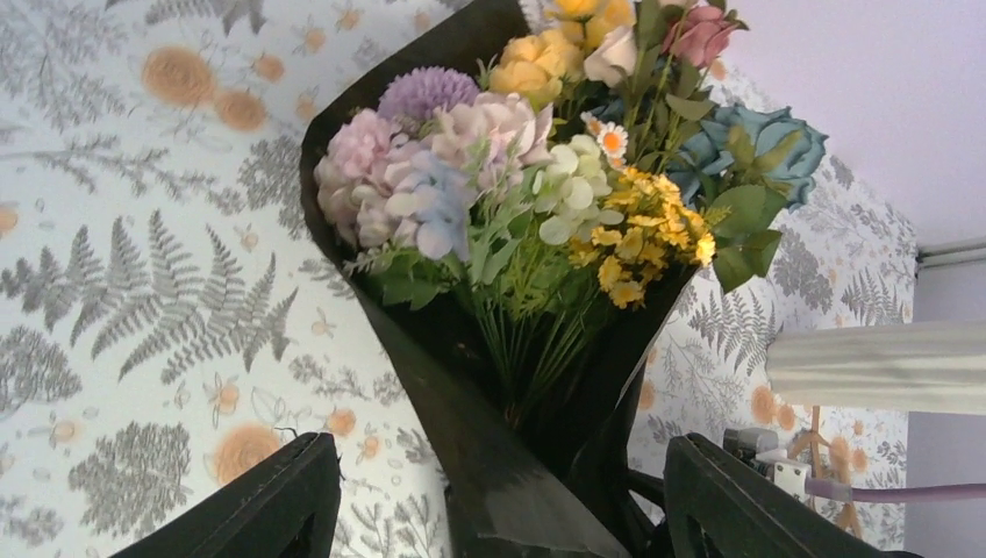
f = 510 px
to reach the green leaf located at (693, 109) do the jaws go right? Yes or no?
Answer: yes
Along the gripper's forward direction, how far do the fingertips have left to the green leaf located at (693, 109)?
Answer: about 11.8in
